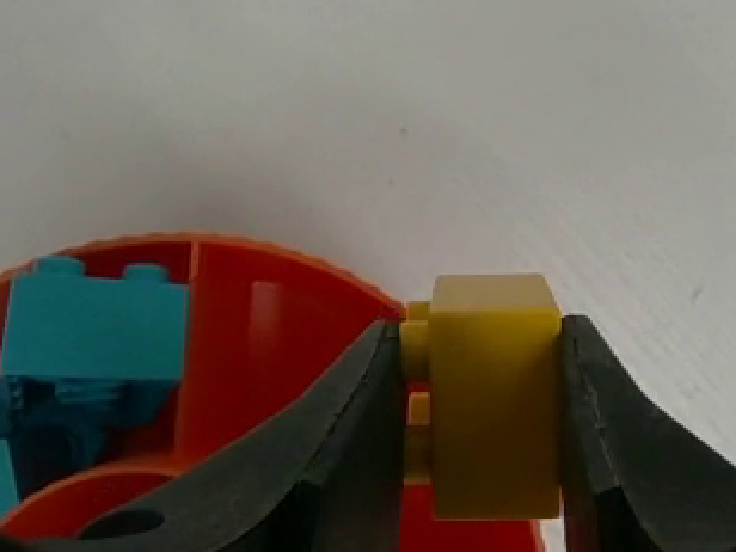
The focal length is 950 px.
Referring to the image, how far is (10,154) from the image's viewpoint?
11.71 inches

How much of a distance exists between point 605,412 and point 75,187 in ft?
0.75

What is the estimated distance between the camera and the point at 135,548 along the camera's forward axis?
69 millimetres

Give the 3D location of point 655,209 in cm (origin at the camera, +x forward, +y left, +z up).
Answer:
(28.9, -9.1, 2.1)

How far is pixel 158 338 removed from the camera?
0.624 feet

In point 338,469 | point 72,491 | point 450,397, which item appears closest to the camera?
point 338,469

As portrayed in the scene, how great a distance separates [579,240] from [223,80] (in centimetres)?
12.0

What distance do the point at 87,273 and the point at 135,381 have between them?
26mm

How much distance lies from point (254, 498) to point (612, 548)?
3.2cm

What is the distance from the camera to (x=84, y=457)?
0.21 metres

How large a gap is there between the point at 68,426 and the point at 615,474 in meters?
0.15

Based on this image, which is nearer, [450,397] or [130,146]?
[450,397]

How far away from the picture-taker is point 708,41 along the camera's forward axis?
29.3 cm

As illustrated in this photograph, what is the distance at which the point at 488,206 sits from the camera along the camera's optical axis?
0.954 ft

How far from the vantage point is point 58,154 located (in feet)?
0.97

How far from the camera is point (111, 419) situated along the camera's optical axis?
0.20 meters

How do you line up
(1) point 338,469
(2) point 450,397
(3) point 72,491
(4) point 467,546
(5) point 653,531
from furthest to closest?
(4) point 467,546 > (3) point 72,491 > (2) point 450,397 > (1) point 338,469 > (5) point 653,531

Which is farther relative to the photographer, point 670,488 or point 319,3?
point 319,3

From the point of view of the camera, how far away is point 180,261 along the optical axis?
0.656 feet

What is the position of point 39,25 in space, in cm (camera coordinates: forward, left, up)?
(30.1, 9.9, 7.7)

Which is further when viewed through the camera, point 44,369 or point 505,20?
point 505,20

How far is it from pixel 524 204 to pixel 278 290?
0.375 ft

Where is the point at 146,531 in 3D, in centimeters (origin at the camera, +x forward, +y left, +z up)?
(7.6, 1.6, -1.9)
